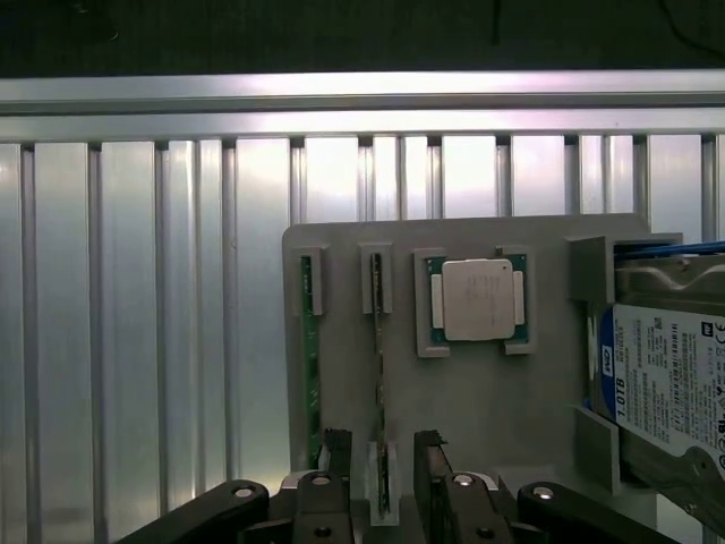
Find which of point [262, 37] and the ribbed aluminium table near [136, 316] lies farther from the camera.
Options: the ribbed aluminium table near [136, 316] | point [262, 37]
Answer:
point [262, 37]
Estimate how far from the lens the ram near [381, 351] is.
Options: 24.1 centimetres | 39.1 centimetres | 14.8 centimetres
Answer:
24.1 centimetres
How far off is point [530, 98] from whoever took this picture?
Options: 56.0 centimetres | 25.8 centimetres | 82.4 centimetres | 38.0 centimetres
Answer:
25.8 centimetres
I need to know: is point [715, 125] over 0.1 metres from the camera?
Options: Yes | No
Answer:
Yes
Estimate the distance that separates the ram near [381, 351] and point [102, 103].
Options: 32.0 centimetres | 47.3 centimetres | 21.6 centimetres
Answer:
21.6 centimetres
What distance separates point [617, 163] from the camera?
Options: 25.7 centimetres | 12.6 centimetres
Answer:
25.7 centimetres
